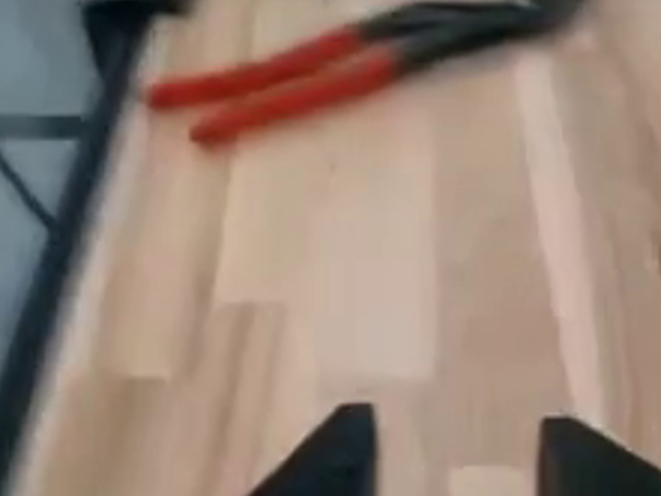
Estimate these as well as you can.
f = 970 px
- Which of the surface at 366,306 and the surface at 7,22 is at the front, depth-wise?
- The surface at 366,306
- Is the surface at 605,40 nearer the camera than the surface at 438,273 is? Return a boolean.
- False
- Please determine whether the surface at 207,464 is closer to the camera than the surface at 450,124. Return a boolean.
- True
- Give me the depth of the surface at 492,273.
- 14.7 in
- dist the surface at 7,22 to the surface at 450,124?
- 69.5 in
